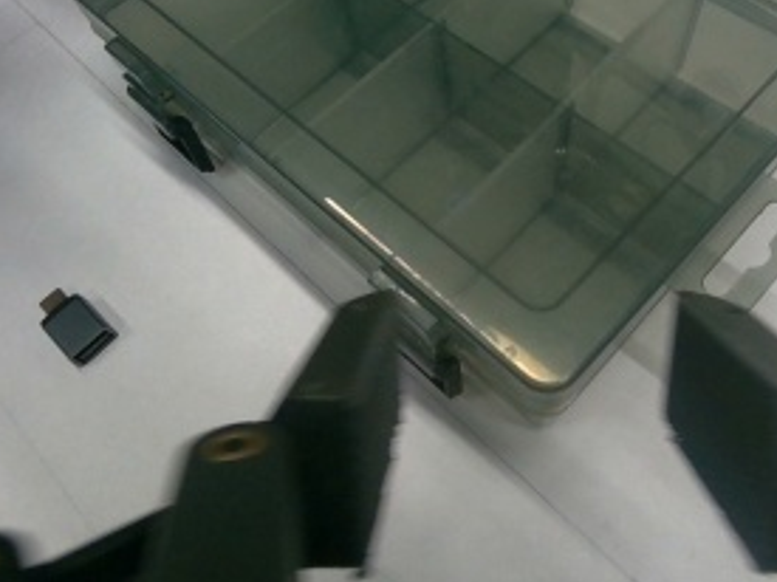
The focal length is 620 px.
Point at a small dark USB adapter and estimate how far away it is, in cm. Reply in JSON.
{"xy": [74, 326], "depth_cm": 18.7}
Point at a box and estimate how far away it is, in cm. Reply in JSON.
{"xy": [490, 142], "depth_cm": 20.6}
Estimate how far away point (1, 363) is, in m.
0.192
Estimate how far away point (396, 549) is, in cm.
16.2
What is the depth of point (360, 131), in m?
0.181
